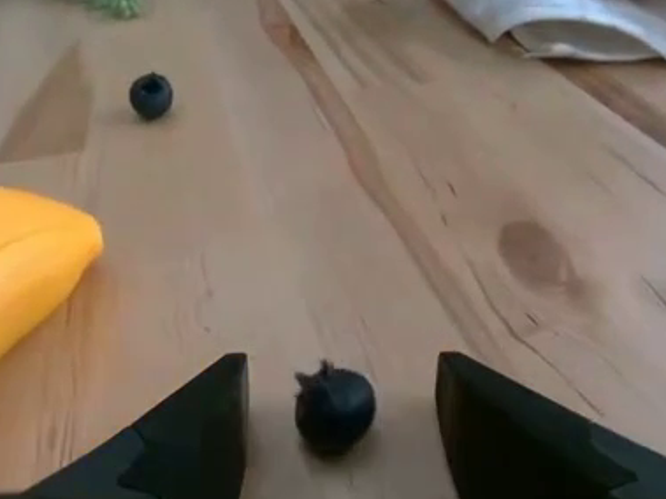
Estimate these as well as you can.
Input: What distance is the tiny dark berry from the camera at in inches? No need to be exact.
Output: Close to 4 inches.
